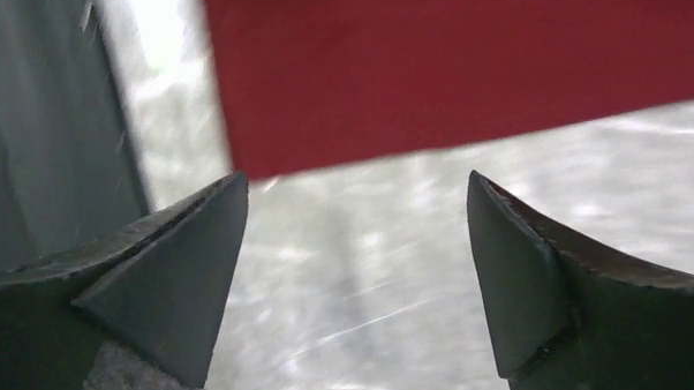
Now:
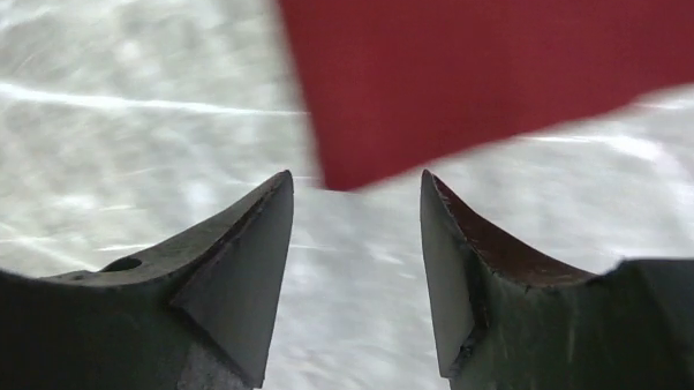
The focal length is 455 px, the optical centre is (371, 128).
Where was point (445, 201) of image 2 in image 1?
on the gripper
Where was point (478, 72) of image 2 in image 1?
[606, 75]
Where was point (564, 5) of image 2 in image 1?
[659, 32]
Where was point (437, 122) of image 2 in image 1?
[578, 111]
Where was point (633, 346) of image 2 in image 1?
on the gripper
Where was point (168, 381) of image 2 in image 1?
on the gripper
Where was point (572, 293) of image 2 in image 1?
on the gripper
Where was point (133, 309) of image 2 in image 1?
on the gripper
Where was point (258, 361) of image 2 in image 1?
on the gripper
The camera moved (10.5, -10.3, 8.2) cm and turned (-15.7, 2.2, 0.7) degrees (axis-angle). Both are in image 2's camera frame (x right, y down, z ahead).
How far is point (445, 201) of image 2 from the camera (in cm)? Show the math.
Same point in image 1: it moves with the camera, so can't triangulate
Depth ≈ 11.6 cm
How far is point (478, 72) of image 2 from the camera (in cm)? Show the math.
Same point in image 1: (606, 75)
Lens distortion: small
With the camera's turn undone = (606, 75) rotated by (15.7, -2.2, -0.7) degrees = (599, -60)
Disparity in y = -60 − 72 = -132 px
Pixels from centre = -60 − 128 = -188 px
Depth = (focal length × move down − pixels from centre × move ahead) ÷ disparity = (455 × (-10.3) − (-188) × 8.2) ÷ (-132) = (-4686.5 − (-1541.6)) ÷ (-132) = -3144.9 ÷ (-132) = 23.8 cm
